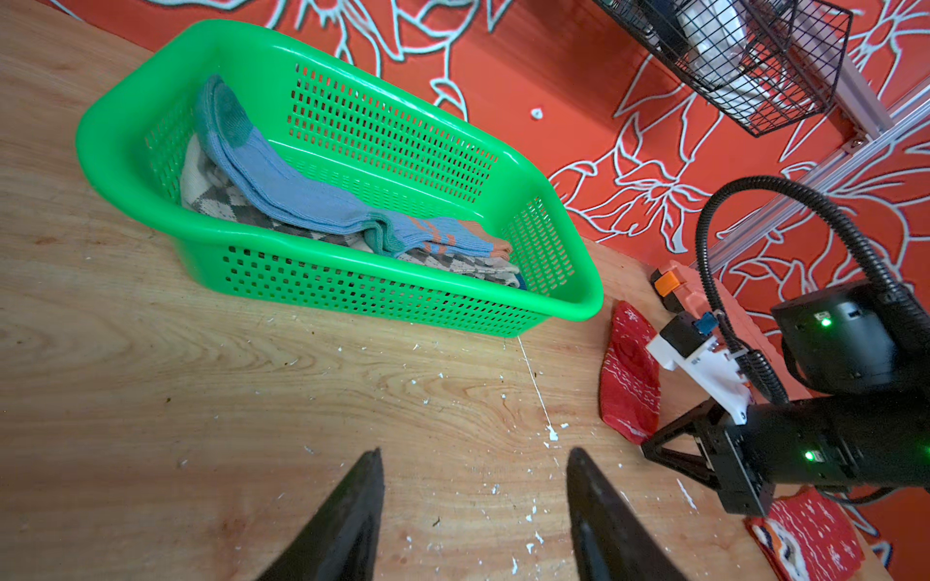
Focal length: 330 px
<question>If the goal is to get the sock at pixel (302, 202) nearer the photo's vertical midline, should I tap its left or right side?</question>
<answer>Left</answer>
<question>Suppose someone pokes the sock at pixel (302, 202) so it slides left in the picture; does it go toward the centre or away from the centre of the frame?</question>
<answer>Away from the centre</answer>
